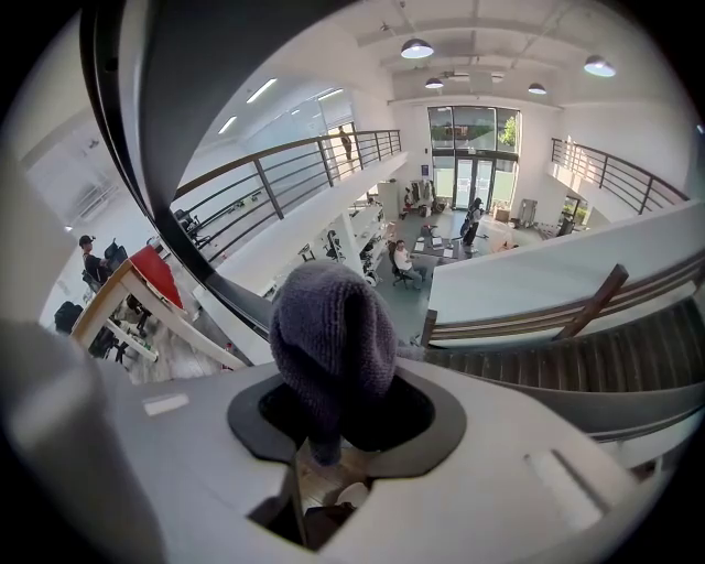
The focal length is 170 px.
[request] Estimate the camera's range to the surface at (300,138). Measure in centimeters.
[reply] approximately 395.5cm
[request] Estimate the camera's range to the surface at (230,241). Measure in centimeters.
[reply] approximately 151.9cm
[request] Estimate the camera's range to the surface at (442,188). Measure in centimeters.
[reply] approximately 568.3cm
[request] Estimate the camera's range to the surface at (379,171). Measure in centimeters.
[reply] approximately 363.3cm
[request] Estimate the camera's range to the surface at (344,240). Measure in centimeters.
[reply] approximately 322.8cm
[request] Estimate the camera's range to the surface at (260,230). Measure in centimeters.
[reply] approximately 183.1cm
